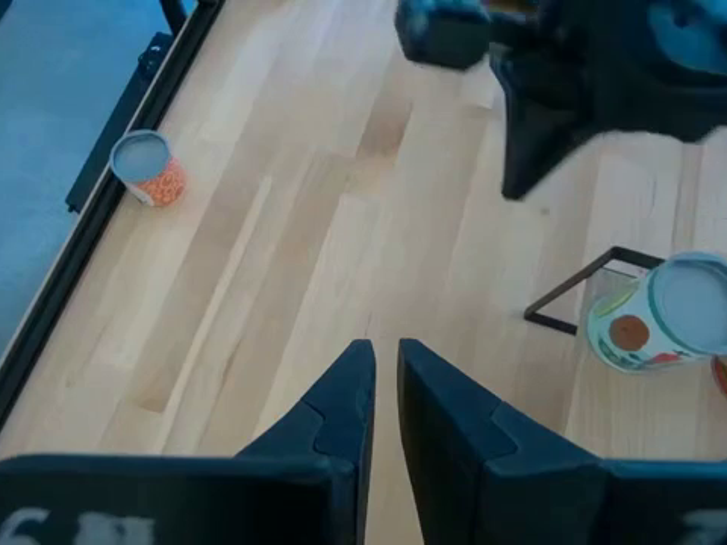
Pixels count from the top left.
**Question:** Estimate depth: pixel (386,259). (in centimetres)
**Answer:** about 55.0 cm

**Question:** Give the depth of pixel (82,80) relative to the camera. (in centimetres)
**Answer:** about 158.5 cm

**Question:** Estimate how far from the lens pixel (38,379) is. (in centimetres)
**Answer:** about 48.2 cm

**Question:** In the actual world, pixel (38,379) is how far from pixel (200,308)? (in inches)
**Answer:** about 7.0 in

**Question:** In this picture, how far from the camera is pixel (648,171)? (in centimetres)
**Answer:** about 61.1 cm

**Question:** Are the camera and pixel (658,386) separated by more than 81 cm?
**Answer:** no

